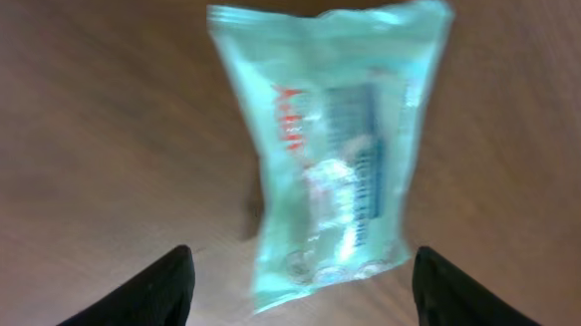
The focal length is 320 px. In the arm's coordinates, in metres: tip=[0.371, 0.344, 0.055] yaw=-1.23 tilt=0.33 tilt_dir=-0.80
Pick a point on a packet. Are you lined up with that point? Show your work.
Packet: pixel (332, 71)
Spot straight below the gripper: (262, 189)
Gap right in the picture ≈ 0.020 m
Gap up in the picture ≈ 0.052 m
Picture right, in the arm's axes = (cos(yaw), sin(yaw)) = (cos(-1.23), sin(-1.23)) = (0.334, -0.942)
Picture up, in the arm's axes = (-sin(yaw), cos(yaw)) = (0.942, 0.334)
Move = gap right × picture right + gap up × picture up = 0.020 × (0.334, -0.942) + 0.052 × (0.942, 0.334) = (0.056, -0.001) m
New position = tip + move = (0.371, 0.344) + (0.056, -0.001) = (0.427, 0.343) m
Distance to move = √(0.056² + (-0.001)²) = 0.056 m
Lined up (within 0.02 m)? 0.056 ≥ 0.02, so no
